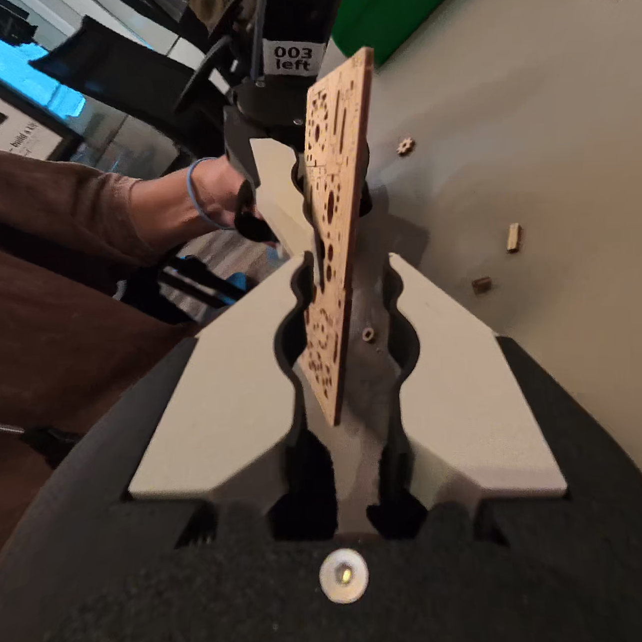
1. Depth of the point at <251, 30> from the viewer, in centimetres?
Approximately 149.6 cm.
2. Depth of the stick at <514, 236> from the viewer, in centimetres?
Approximately 19.0 cm.
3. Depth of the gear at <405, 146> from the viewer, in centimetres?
Approximately 30.0 cm.
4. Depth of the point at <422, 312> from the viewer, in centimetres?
Approximately 10.0 cm.
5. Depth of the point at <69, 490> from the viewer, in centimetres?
Approximately 6.8 cm.
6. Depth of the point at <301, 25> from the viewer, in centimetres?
Approximately 22.7 cm.
